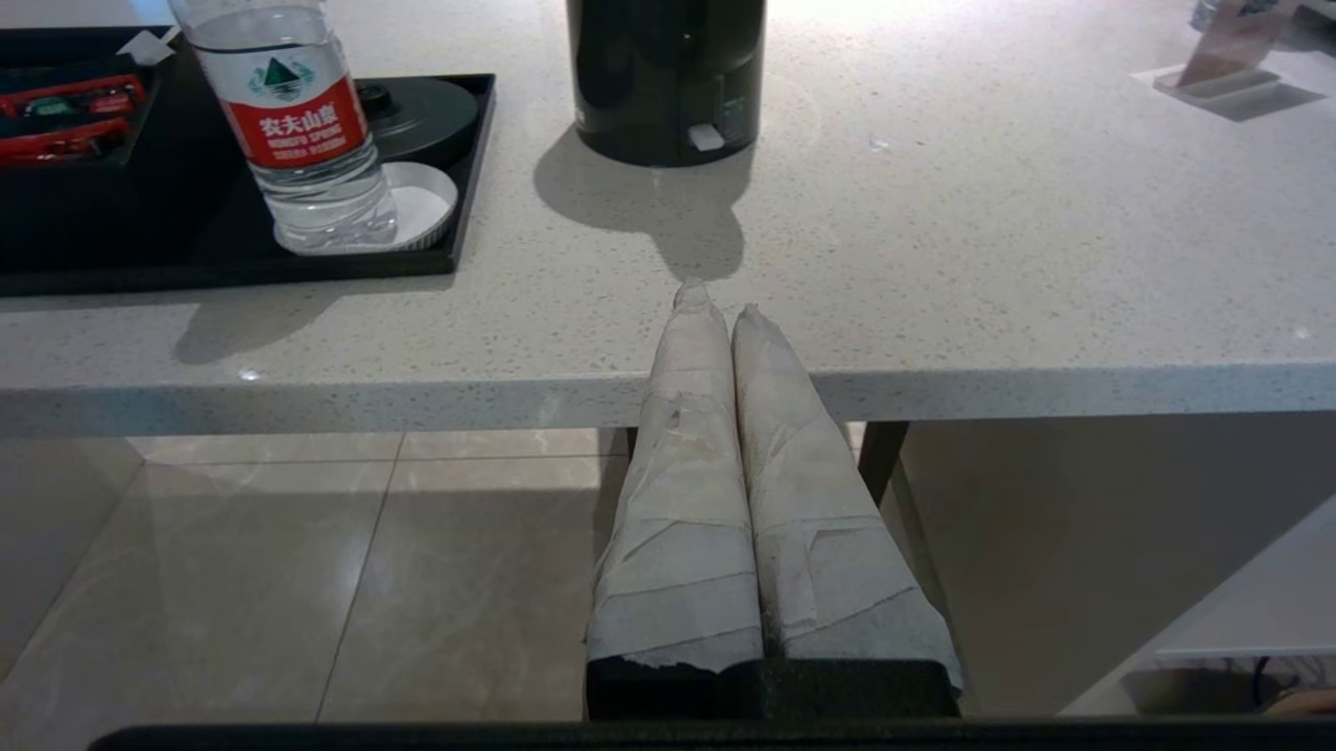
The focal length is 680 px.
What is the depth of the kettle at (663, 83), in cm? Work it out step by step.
Real size ~ 11.3 cm
Endpoints: (574, 83), (761, 83)
Size in the image = 761 - 574 = 187 px
Distance from the camera = focal length * real size / size in the image = 680 * 11.3 / 187 = 41.1 cm
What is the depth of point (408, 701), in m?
1.04
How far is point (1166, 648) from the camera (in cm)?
63.6
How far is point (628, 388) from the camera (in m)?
0.29
